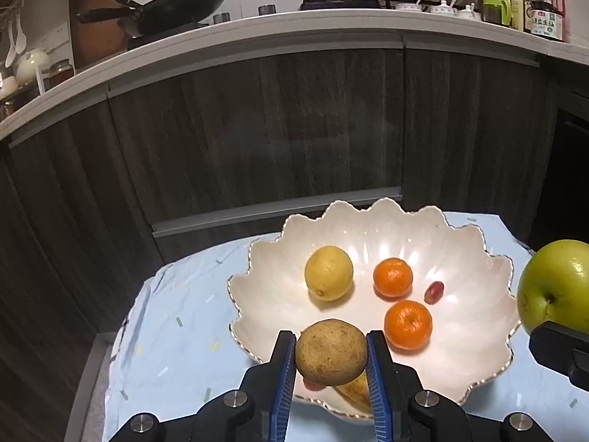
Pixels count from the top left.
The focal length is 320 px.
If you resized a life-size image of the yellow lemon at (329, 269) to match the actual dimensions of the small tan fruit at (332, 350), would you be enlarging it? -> No.
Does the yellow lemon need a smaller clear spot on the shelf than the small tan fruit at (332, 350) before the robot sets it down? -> No.
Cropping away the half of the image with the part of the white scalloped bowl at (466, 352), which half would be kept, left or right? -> Left.
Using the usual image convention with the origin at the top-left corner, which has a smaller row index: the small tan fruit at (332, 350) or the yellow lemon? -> The yellow lemon.
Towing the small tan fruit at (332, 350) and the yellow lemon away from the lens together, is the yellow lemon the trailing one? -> No.
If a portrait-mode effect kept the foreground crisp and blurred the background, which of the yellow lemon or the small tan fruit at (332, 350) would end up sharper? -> The small tan fruit.
